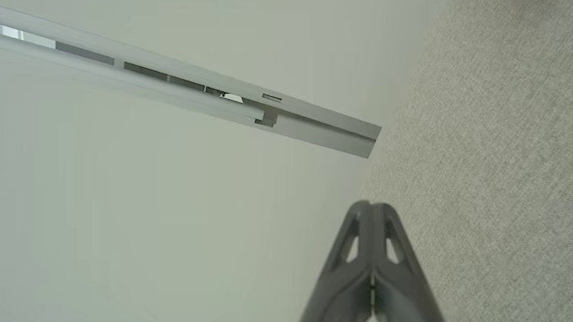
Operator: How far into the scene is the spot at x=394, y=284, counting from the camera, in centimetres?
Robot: Its depth is about 7.0 centimetres.
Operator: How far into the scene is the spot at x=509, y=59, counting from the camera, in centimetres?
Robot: Its depth is about 20.7 centimetres.
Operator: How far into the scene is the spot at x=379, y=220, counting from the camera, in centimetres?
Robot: Its depth is about 9.0 centimetres.
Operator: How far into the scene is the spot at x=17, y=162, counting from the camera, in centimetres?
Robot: Its depth is about 68.5 centimetres.
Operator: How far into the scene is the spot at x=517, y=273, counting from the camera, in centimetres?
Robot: Its depth is about 16.1 centimetres.
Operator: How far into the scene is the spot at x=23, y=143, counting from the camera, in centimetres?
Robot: Its depth is about 67.4 centimetres.
